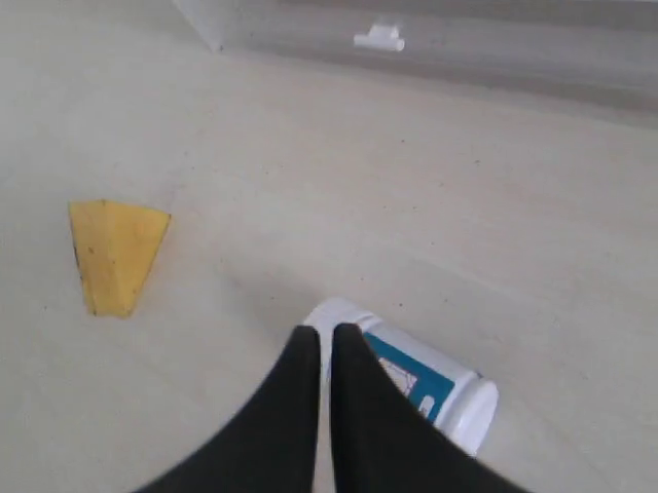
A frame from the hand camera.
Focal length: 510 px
### If I crop the image to keep only what lies left of the gripper, will the yellow sponge near (117,236) still be in the crop?
Options: no | yes
yes

### Which side of centre would the bottle near (450,394) appear on in a copy of this photo wrongly mirrored left-to-right twice, right or left?
Options: right | left
right

### If the gripper closed right now aiming at the yellow sponge near (117,236), on which side of the gripper, from the camera's view, would the yellow sponge near (117,236) be left behind, right or left?
Options: right | left
left

### With sorted(objs, key=lambda o: o.x), would the bottle near (450,394) appear after or before a detection at the image's centre column?
Options: before | after
after

